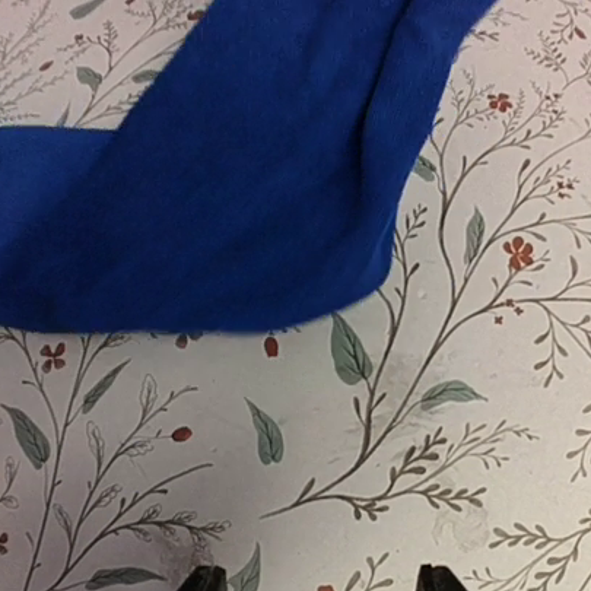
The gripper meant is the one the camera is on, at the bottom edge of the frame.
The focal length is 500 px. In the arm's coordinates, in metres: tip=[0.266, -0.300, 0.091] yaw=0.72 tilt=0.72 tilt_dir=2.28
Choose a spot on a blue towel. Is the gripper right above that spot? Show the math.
Blue towel: pixel (235, 206)
Going straight down, the gripper lands at: (320, 537)
Error right in the image ≈ -0.036 m
Error up in the image ≈ 0.134 m
Image right, in the arm's axes = (cos(yaw), sin(yaw)) = (cos(0.72), sin(0.72)) = (0.752, 0.659)
Image up, in the arm's axes = (-sin(yaw), cos(yaw)) = (-0.659, 0.752)
Move = error right · image right + error up · image up = -0.036 · (0.752, 0.659) + 0.134 · (-0.659, 0.752) = (-0.115, 0.077) m
Goal = tip + move = (0.266, -0.300) + (-0.115, 0.077) = (0.151, -0.223) m
Length of the move = √((-0.115)² + 0.077²) = 0.138 m
Lined up (within 0.02 m)? 0.138 ≥ 0.02, so no
